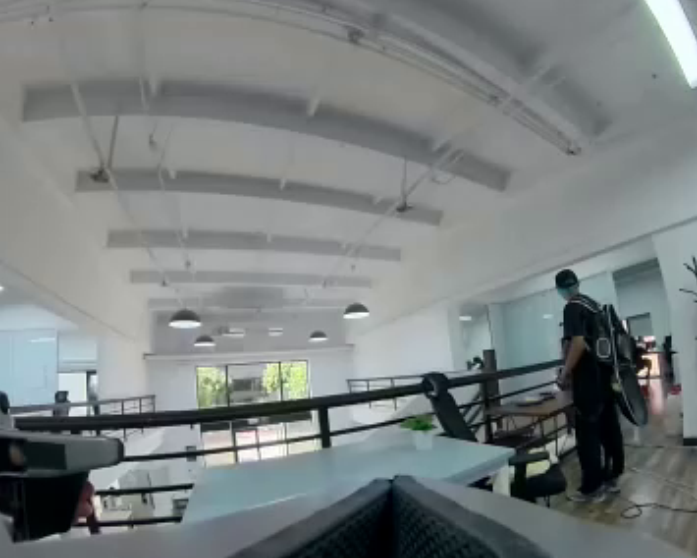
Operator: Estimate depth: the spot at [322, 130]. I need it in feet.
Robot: 10.0
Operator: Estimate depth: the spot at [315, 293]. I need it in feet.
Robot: 23.8
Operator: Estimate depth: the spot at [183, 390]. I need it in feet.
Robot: 21.2
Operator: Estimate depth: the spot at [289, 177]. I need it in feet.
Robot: 13.5
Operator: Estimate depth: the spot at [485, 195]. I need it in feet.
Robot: 14.7
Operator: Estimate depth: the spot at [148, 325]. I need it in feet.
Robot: 22.7
